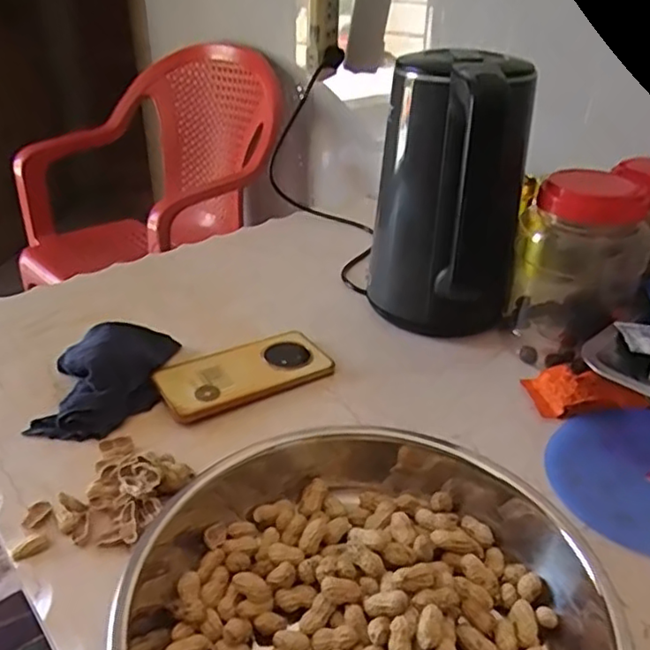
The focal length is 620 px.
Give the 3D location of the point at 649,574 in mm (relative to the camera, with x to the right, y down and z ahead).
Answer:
(218, 167, 417)

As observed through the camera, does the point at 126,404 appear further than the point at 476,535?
Yes

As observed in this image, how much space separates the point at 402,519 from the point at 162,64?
1268mm

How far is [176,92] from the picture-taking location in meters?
1.358

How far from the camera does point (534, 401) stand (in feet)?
1.892

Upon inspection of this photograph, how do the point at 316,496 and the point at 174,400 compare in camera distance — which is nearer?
the point at 316,496

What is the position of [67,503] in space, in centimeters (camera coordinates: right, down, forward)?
(-18.8, 13.1, 45.1)

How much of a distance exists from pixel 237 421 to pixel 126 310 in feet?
0.851

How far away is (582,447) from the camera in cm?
51.9

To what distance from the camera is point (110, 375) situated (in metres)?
0.552

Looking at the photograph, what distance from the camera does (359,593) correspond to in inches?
14.70

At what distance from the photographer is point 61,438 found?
0.530 metres

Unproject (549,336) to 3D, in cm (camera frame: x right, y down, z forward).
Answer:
(25.1, 1.2, 69.4)

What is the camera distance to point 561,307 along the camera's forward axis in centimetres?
69.2

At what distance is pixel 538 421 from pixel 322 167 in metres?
0.852

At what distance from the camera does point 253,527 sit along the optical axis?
43.5 centimetres

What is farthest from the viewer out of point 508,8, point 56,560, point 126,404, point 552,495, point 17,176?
point 17,176

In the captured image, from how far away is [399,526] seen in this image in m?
0.420

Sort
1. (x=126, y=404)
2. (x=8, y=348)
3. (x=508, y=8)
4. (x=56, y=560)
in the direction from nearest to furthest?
(x=56, y=560) → (x=126, y=404) → (x=8, y=348) → (x=508, y=8)

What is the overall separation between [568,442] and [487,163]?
0.800 feet

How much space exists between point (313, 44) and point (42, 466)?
0.762 m

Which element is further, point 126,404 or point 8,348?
point 8,348

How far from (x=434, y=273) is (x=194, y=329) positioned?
267 millimetres
